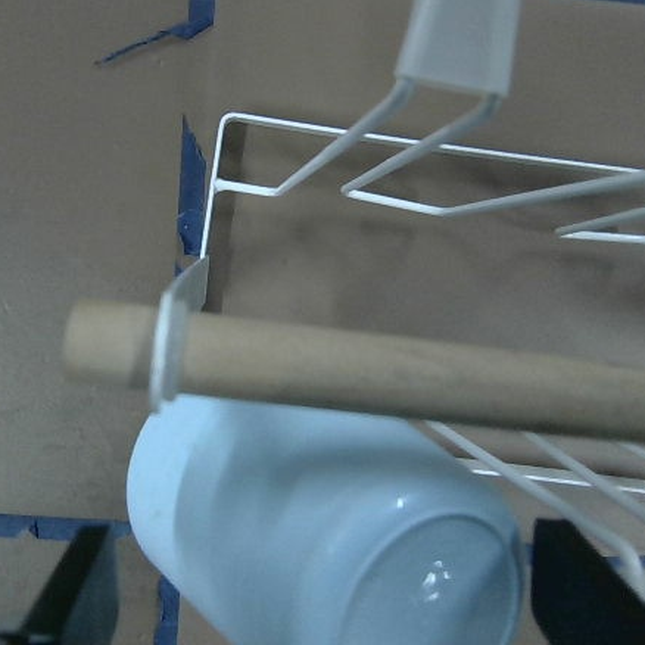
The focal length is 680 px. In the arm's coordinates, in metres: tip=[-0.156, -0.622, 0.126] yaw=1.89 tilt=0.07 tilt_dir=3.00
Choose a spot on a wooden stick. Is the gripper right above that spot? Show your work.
Wooden stick: pixel (245, 358)
Where the gripper would land: (321, 543)
Error right in the image ≈ -0.017 m
Error up in the image ≈ 0.051 m
Image right, in the arm's axes = (cos(yaw), sin(yaw)) = (cos(1.89), sin(1.89)) = (-0.314, 0.949)
Image up, in the arm's axes = (-sin(yaw), cos(yaw)) = (-0.949, -0.314)
Move = error right × image right + error up × image up = -0.017 × (-0.314, 0.949) + 0.051 × (-0.949, -0.314) = (-0.043, -0.032) m
New position = tip + move = (-0.156, -0.622) + (-0.043, -0.032) = (-0.199, -0.654) m
Length of the move = √((-0.043)² + (-0.032)²) = 0.054 m
Lined up (within 0.02 m)? 0.054 ≥ 0.02, so no
